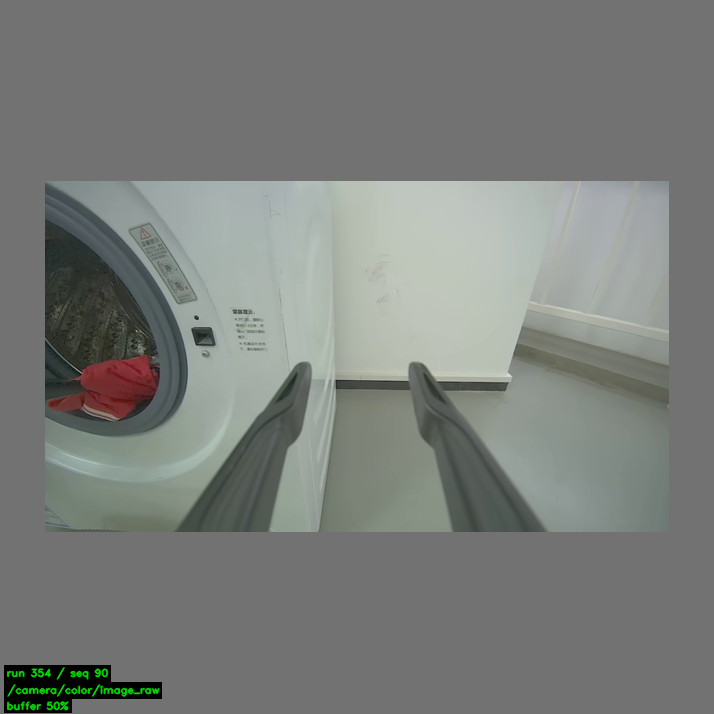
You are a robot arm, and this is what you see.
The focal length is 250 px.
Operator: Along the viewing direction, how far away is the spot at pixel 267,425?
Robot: 7.8 cm
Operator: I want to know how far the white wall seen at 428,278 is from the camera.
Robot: 82.5 cm
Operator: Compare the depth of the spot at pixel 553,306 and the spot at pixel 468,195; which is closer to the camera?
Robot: the spot at pixel 468,195
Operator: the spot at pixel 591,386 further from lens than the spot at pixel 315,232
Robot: yep
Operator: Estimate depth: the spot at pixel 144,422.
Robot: 34.8 cm
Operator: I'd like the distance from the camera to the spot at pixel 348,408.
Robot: 92.4 cm
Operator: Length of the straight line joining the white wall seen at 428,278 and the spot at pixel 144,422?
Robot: 80.9 cm
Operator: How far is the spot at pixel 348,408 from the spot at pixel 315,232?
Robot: 64.6 cm
